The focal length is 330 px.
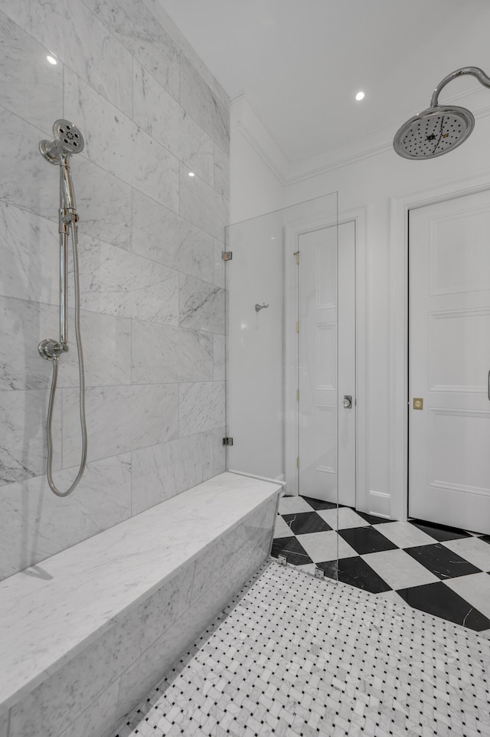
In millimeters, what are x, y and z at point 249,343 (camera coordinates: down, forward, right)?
(-158, 2074, 32)

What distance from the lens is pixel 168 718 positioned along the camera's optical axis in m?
1.03

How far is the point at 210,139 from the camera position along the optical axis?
1980mm

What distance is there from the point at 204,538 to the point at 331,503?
35.7 inches

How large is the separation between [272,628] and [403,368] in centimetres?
181

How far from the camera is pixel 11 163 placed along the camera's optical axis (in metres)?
1.03

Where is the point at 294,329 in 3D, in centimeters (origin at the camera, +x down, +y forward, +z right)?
(-23, 191, 29)

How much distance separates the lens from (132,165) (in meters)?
1.46

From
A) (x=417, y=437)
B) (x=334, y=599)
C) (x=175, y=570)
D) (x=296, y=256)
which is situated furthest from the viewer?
(x=417, y=437)

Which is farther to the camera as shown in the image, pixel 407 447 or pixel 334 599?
pixel 407 447

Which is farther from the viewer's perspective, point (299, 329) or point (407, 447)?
point (407, 447)

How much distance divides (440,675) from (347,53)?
9.82 feet

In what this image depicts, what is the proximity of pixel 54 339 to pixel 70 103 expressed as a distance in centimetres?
88

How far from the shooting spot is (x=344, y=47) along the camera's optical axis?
1.83 m

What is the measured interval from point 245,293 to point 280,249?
1.12 ft

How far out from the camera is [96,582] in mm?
988

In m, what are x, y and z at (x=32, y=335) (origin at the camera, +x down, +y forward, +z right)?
(-0.11, 1.09, -0.71)

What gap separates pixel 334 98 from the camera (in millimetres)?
2174

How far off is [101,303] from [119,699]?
4.35 feet

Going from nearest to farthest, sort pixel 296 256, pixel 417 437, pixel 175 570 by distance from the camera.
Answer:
1. pixel 175 570
2. pixel 296 256
3. pixel 417 437

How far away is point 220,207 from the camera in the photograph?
206 cm

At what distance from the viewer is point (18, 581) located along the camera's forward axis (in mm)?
1002
